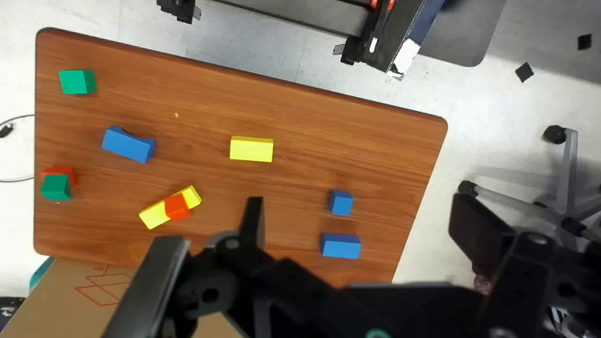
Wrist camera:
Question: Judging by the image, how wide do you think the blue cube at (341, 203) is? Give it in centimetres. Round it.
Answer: approximately 4 centimetres

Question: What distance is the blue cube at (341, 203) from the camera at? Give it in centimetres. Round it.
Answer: approximately 52 centimetres

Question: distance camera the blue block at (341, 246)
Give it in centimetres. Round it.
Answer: approximately 54 centimetres

